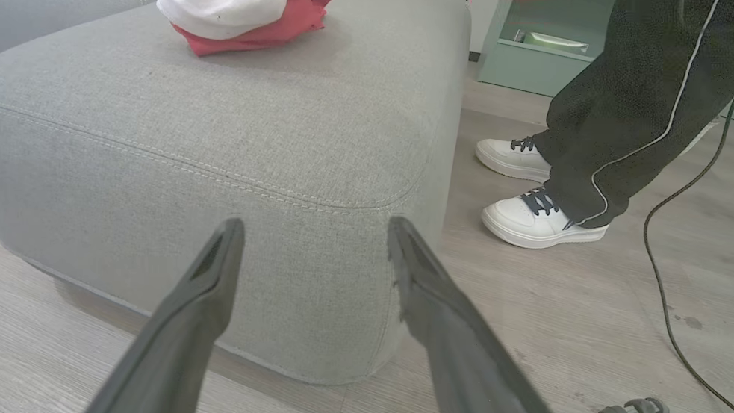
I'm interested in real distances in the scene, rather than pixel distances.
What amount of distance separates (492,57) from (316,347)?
4.890 feet

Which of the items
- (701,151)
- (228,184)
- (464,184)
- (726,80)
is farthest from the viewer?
(701,151)

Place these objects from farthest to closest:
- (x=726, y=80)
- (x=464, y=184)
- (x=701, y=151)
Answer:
1. (x=701, y=151)
2. (x=464, y=184)
3. (x=726, y=80)

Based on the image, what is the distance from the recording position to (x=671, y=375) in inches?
24.42

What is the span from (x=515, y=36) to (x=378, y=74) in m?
1.381

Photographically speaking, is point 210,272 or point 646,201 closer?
point 210,272

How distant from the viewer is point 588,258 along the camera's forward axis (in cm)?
80.4

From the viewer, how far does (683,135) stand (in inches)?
23.55

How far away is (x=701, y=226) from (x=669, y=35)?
0.660 m

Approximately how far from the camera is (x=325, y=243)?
0.289 meters

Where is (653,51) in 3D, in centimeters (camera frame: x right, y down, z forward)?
(42.6, -23.1, 56.1)

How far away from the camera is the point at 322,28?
19.06 inches

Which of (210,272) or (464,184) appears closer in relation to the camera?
(210,272)

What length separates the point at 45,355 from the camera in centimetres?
45.4

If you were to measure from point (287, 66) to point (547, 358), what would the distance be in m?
0.575

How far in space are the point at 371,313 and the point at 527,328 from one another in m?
0.419

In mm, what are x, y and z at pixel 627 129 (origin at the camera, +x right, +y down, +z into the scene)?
(431, -129, 638)

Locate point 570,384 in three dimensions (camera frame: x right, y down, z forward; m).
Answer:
(0.296, 0.261, 0.575)

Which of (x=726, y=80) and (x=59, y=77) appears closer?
(x=59, y=77)

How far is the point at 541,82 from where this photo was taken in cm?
152.8

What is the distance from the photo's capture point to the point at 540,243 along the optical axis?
2.577 feet

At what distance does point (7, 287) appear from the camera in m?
0.506

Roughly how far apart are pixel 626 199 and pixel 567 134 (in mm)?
186
